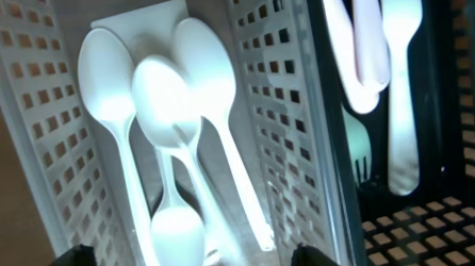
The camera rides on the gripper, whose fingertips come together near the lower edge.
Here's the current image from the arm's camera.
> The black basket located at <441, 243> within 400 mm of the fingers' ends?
Yes
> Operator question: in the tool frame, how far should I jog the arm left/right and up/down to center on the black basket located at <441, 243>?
146 mm to the right, 68 mm down
